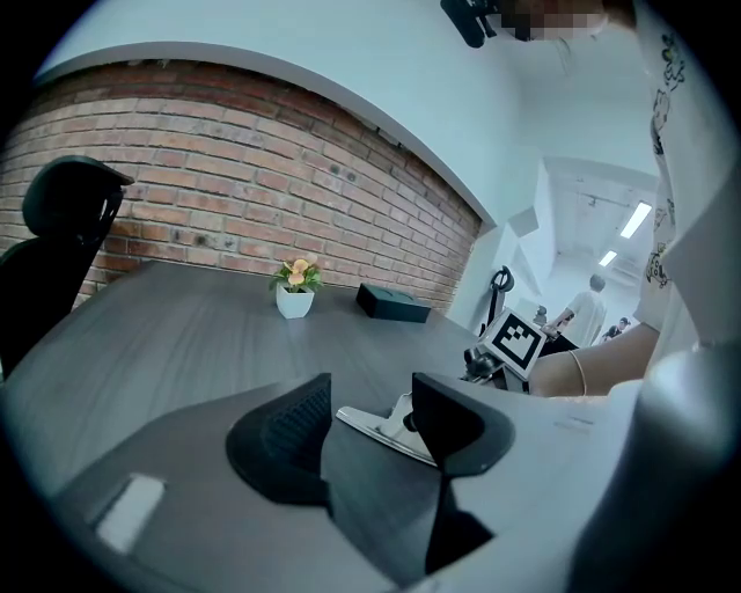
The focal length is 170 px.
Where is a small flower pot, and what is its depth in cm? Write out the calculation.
Pixel: (294, 306)
Edges: (277, 300), (310, 305)
Size in the image = sqrt((310 - 277)^2 + (305 - 300)^2) = 33 px
True size: about 7.6 cm
Depth = focal length * true size / size in the image = 170 * 7.6 / 33 = 39.2 cm
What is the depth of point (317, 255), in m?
0.652
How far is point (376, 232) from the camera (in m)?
0.748
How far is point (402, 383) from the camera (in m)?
0.297
